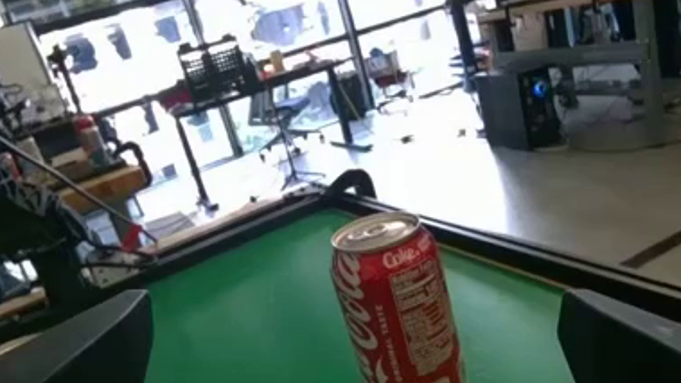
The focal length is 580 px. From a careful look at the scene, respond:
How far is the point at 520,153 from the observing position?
337.6 centimetres

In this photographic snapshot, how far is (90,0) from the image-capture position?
4235 millimetres

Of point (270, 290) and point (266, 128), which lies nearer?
point (270, 290)

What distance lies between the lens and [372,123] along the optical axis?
4.69 metres

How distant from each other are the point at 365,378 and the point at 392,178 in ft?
10.32

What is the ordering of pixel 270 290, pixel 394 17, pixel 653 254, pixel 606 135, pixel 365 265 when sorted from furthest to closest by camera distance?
pixel 394 17 > pixel 606 135 > pixel 653 254 > pixel 270 290 > pixel 365 265

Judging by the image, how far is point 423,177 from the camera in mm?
3367

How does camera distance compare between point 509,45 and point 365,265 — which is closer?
point 365,265

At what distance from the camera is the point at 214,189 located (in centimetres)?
399.9

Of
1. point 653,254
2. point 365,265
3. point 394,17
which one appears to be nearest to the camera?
point 365,265

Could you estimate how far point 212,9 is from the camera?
449.5cm

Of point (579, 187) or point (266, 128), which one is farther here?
point (266, 128)

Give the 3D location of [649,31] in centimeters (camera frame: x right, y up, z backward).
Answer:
(150.6, 77.7, -293.1)

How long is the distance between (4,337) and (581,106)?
3.74 meters

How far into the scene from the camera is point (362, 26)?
4.79m

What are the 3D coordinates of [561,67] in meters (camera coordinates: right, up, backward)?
(1.273, 0.712, -3.450)

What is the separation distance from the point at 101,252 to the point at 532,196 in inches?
92.59

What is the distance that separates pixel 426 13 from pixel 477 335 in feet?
15.74

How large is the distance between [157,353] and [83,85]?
4118 mm

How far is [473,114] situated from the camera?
13.938ft

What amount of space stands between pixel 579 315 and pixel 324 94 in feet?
14.64

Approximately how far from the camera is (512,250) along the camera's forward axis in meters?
0.49

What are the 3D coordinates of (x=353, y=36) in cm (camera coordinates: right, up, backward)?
(9.4, 122.7, -473.4)
